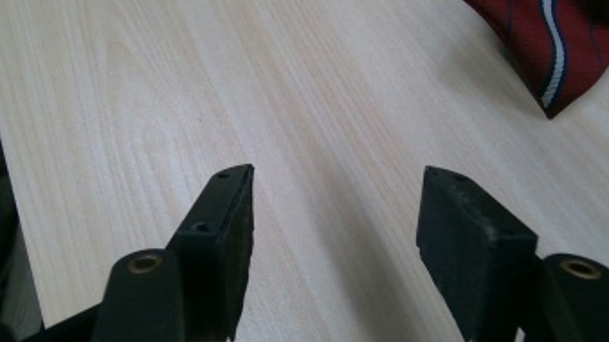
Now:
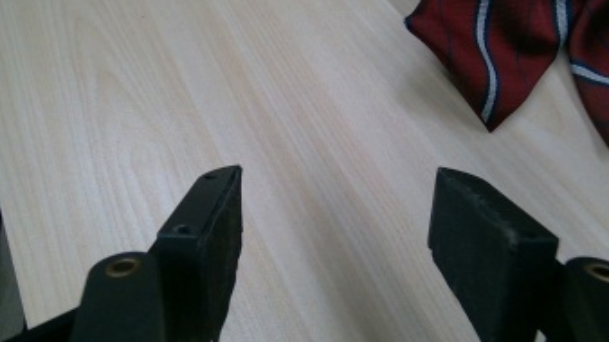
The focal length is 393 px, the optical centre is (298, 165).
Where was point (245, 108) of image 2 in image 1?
[267, 86]
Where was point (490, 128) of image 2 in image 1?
[551, 114]
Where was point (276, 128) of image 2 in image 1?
[300, 109]
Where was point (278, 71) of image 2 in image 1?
[303, 42]
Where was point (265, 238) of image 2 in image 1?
[286, 232]
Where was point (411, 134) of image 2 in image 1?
[455, 118]
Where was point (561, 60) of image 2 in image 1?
out of view
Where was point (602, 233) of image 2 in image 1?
out of view
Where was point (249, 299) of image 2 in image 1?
[267, 298]
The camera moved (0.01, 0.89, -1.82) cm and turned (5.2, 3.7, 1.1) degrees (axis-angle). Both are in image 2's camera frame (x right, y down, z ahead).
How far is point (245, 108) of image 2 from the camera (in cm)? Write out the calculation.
Match in image 1: (267, 86)
Lens distortion: small
Corrected for the turn = (267, 86) rotated by (-5.2, -3.7, -1.1) degrees = (241, 123)
Shift in y = 123 - 108 = 15 px
Pixels from centre = 123 - 165 = -42 px
Depth = (focal length * move down - pixels from centre * move ahead) / shift = (393 * 0.89 - (-42) * (-1.82)) / 15 = (349.77 - 76.44) / 15 = 273.33 / 15 = 18.2 cm
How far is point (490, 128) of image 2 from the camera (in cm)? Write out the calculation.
Match in image 1: (551, 114)
Lens distortion: small
Corrected for the turn = (551, 114) rotated by (-5.2, -3.7, -1.1) degrees = (514, 147)
Shift in x = 514 - 490 = 24 px
Pixels from centre = 514 - 298 = 216 px
Depth = (focal length * move right - pixels from centre * move ahead) / shift = (393 * 0.01 - 216 * (-1.82)) / 24 = (3.93 - (-393.12)) / 24 = 397.05 / 24 = 16.5 cm
